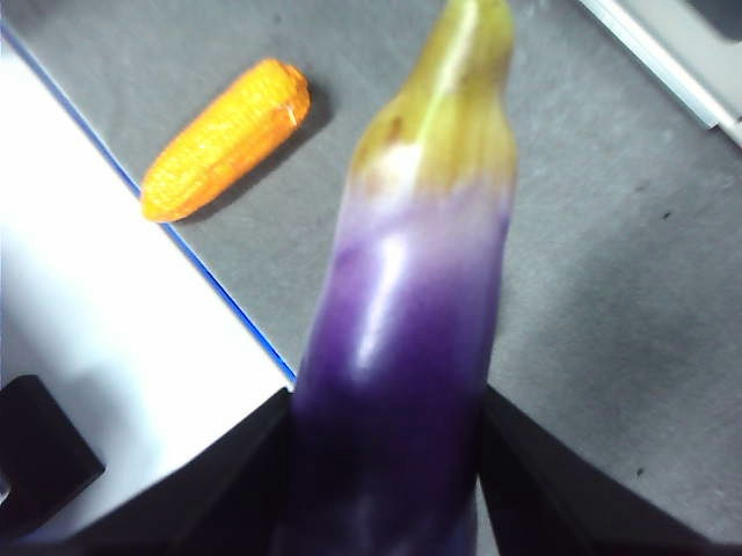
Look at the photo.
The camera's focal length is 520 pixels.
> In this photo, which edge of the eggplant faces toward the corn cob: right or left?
left
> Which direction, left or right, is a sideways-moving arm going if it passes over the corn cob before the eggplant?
right
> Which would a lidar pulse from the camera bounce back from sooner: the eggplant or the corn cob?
the eggplant
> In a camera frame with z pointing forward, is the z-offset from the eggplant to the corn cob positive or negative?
positive
